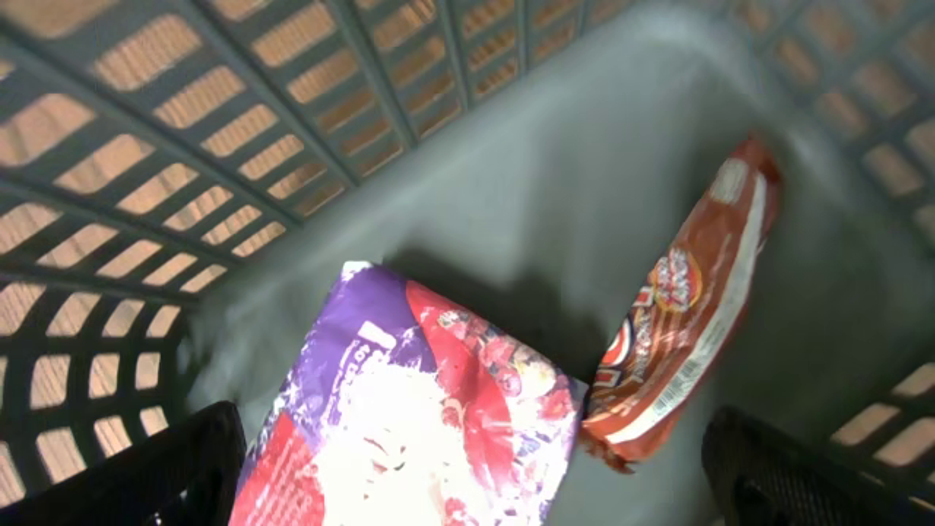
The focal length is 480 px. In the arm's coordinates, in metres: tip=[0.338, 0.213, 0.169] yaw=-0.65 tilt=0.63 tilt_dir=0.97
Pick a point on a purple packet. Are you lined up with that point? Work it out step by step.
Purple packet: at (409, 417)
Spot straight below the gripper: (477, 388)
Offset right in the image ≈ -0.026 m
Offset up in the image ≈ -0.011 m
Image right, in the arm's axes = (cos(yaw), sin(yaw)) = (cos(-0.65), sin(-0.65)) = (0.796, -0.605)
Image up, in the arm's axes = (-sin(yaw), cos(yaw)) = (0.605, 0.796)
Move = offset right * image right + offset up * image up = -0.026 * (0.796, -0.605) + (-0.011) * (0.605, 0.796) = (-0.027, 0.007) m
Target = tip + move = (0.338, 0.213) + (-0.027, 0.007) = (0.311, 0.220) m
Distance to move = sqrt((-0.027)^2 + 0.007^2) = 0.028 m
Lined up (within 0.02 m)? 0.028 >= 0.02, so no
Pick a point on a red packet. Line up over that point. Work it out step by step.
Red packet: at (688, 344)
Spot straight below the gripper: (477, 388)
Offset right in the image ≈ 0.097 m
Offset up in the image ≈ 0.017 m
Image right, in the arm's axes = (cos(yaw), sin(yaw)) = (cos(-0.65), sin(-0.65)) = (0.796, -0.605)
Image up, in the arm's axes = (-sin(yaw), cos(yaw)) = (0.605, 0.796)
Move = offset right * image right + offset up * image up = 0.097 * (0.796, -0.605) + 0.017 * (0.605, 0.796) = (0.087, -0.045) m
Target = tip + move = (0.338, 0.213) + (0.087, -0.045) = (0.425, 0.168) m
Distance to move = sqrt(0.087^2 + (-0.045)^2) = 0.098 m
Lined up already (within 0.02 m)? 0.098 >= 0.02, so no
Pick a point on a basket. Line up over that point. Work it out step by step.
Basket: at (291, 159)
Spot straight below the gripper: (477, 388)
Offset right in the image ≈ -0.079 m
Offset up in the image ≈ 0.093 m
Image right, in the arm's axes = (cos(yaw), sin(yaw)) = (cos(-0.65), sin(-0.65)) = (0.796, -0.605)
Image up, in the arm's axes = (-sin(yaw), cos(yaw)) = (0.605, 0.796)
Move = offset right * image right + offset up * image up = -0.079 * (0.796, -0.605) + 0.093 * (0.605, 0.796) = (-0.007, 0.122) m
Target = tip + move = (0.338, 0.213) + (-0.007, 0.122) = (0.331, 0.335) m
Distance to move = sqrt((-0.007)^2 + 0.122^2) = 0.122 m
Lined up already (within 0.02 m)? 0.122 >= 0.02, so no
